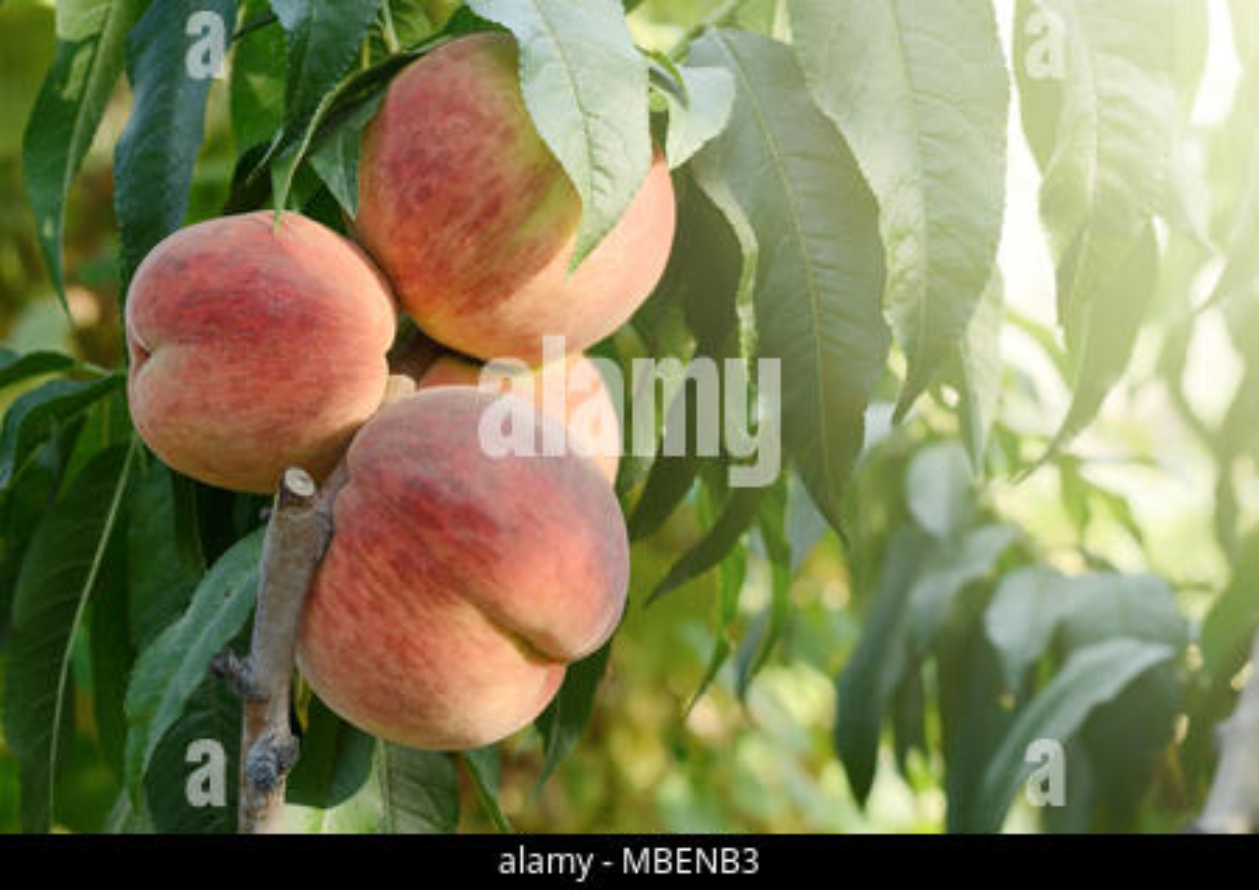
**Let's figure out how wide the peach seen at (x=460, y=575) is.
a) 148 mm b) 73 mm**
b)

